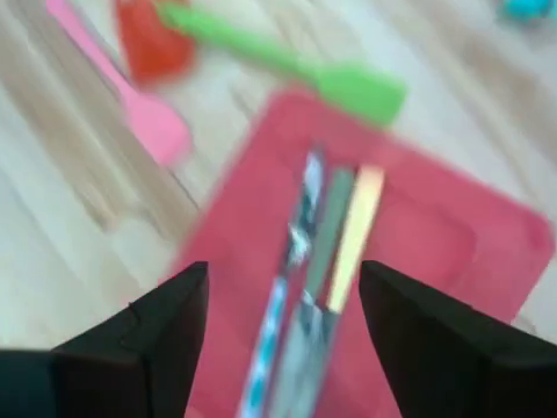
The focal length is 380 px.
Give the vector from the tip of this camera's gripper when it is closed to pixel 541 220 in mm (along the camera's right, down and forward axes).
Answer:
(142, -13, 107)

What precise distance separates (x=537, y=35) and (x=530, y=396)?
318mm

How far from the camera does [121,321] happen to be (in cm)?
6.5

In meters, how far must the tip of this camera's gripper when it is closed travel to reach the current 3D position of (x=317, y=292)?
0.177

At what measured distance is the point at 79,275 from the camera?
30.0 cm

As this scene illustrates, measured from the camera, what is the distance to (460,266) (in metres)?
0.280

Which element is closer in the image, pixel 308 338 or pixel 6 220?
pixel 308 338

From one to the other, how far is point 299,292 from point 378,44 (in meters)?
0.198

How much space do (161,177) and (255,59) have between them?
0.396 ft

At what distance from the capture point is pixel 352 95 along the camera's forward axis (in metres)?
0.289

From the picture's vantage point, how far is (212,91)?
0.301 m

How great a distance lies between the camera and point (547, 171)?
0.280 meters

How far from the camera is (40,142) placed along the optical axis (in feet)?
1.011

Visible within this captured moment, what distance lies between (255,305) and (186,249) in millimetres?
71

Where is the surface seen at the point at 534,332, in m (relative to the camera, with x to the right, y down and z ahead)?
(0.180, 0.087, 0.276)

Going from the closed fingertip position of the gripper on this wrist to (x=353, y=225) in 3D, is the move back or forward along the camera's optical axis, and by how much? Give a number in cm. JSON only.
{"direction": "forward", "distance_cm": 16.3}

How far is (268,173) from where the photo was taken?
293 millimetres

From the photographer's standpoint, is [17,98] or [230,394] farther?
[17,98]

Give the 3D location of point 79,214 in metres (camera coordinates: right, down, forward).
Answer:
(-0.167, 0.004, 0.303)

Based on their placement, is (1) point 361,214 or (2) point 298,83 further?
(2) point 298,83

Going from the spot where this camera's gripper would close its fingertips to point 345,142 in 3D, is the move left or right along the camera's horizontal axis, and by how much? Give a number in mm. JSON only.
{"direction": "right", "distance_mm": 44}

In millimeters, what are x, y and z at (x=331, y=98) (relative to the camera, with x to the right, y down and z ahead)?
(40, -85, 291)

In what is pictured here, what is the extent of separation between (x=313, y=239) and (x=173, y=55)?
0.185 m

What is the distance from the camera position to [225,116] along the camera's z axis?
0.299 m

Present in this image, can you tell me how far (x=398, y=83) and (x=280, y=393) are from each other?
24.7 cm
